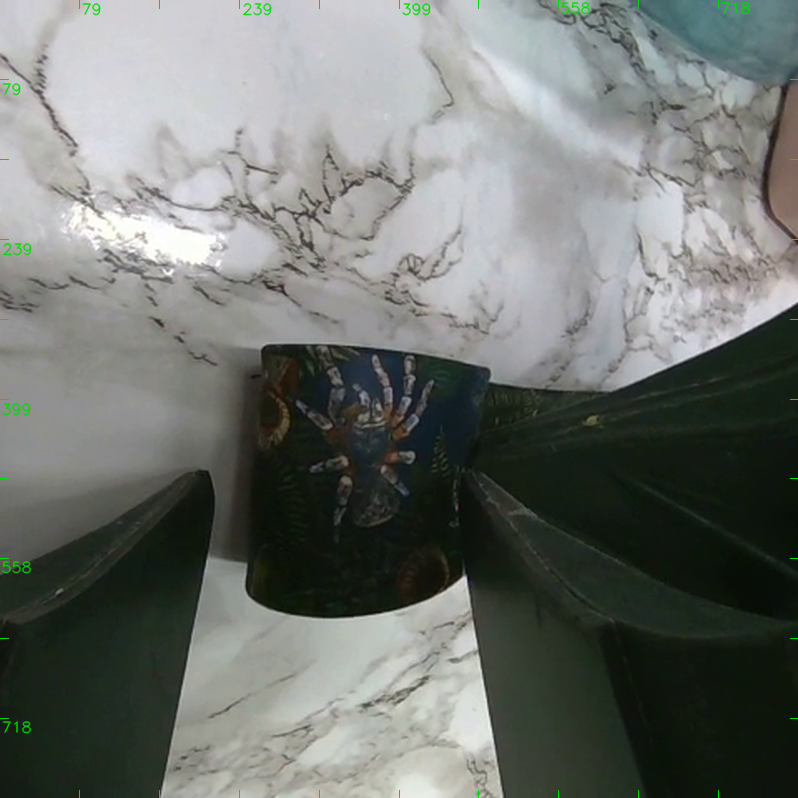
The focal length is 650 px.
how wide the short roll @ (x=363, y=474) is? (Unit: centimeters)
Approximately 4.6 cm
